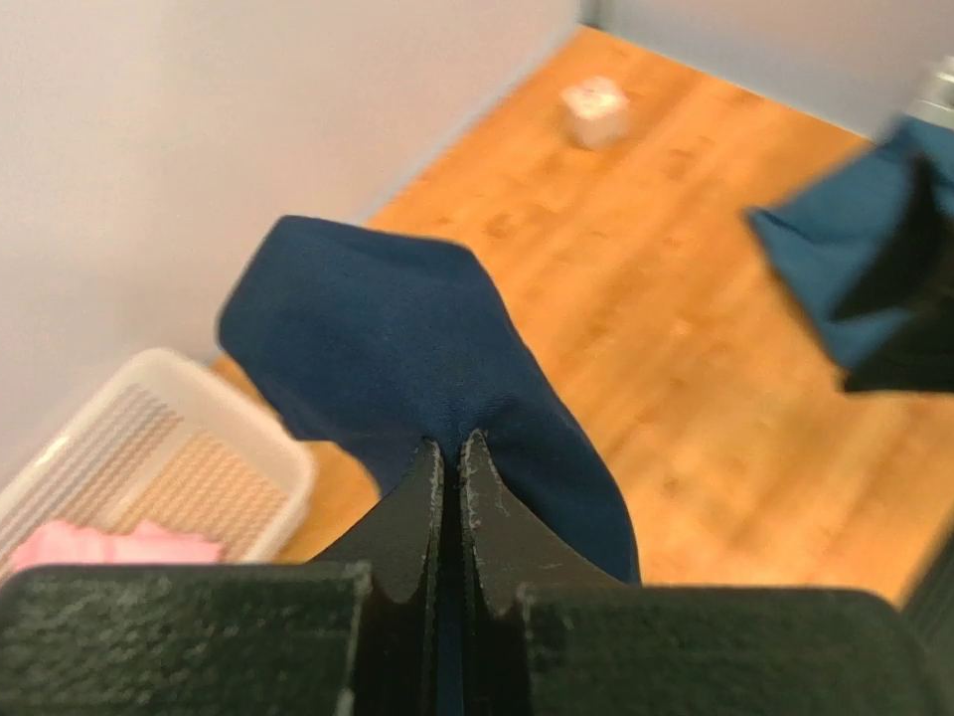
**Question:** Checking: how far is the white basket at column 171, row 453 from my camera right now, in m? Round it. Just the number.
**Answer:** 0.73

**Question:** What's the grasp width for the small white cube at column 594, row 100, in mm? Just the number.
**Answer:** 77

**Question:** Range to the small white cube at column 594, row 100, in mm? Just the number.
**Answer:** 824

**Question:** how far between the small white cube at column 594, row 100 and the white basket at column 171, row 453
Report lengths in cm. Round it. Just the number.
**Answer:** 67

